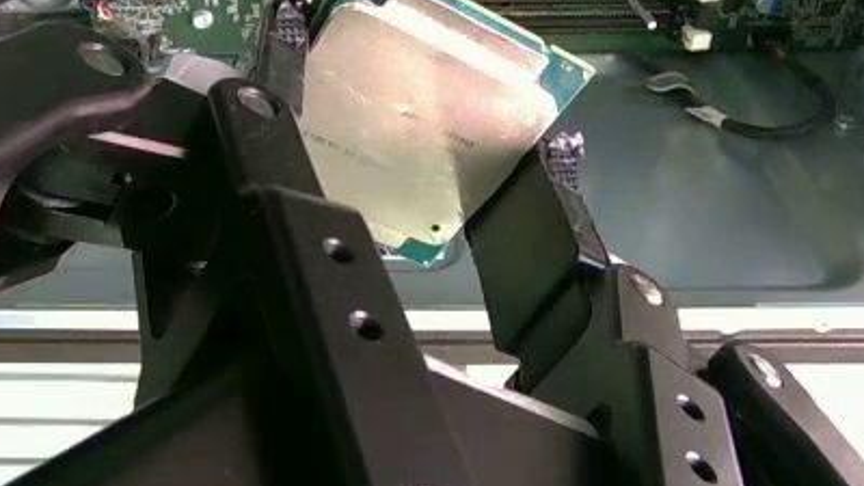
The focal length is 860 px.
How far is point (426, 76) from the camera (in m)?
0.145
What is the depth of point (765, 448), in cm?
10.2
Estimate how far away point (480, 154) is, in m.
0.152
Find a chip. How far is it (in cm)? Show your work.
Location: (424, 89)
Endpoints: (307, 59), (513, 169)
Apparent size = sqrt((513 - 307)**2 + (169 - 59)**2) = 234 px
Physical size ~ 4.2 cm
Distance from the camera = focal length * physical size / apparent size = 860 * 4.2 / 234 = 15.4 cm
